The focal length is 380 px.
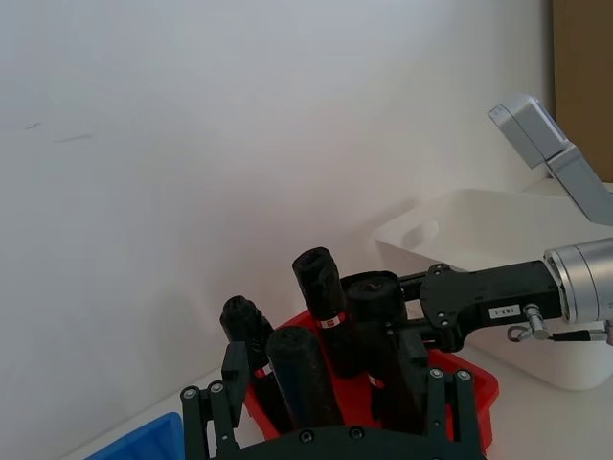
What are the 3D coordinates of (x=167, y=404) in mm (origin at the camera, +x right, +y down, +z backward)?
(-188, 240, -500)

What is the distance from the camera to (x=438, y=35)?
622 millimetres

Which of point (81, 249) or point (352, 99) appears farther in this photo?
point (352, 99)

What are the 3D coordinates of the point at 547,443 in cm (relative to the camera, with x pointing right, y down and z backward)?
(20.6, 18.8, -32.2)

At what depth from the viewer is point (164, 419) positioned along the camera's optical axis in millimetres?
375

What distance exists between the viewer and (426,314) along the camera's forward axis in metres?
0.282

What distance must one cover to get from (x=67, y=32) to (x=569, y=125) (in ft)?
2.766

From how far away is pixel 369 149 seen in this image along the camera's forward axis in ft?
1.969

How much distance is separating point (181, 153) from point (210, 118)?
0.058 meters

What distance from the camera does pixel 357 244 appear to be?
62.4cm

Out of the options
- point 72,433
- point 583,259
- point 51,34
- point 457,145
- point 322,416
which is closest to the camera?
point 583,259

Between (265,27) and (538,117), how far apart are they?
1.235ft

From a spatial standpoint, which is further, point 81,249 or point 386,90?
point 386,90

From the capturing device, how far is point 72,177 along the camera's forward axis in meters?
0.418

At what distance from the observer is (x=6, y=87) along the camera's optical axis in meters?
0.378

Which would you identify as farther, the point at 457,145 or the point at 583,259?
the point at 457,145

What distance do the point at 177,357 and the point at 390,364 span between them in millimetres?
322

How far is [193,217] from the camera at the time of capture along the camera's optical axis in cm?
49.0

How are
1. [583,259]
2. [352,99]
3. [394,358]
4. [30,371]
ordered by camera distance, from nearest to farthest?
[583,259], [394,358], [30,371], [352,99]

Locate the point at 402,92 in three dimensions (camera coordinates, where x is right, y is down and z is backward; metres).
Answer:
(0.153, -0.215, -0.610)

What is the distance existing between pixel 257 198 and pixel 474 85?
456mm

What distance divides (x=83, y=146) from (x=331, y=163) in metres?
0.326

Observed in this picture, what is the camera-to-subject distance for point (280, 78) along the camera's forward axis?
51.2 centimetres
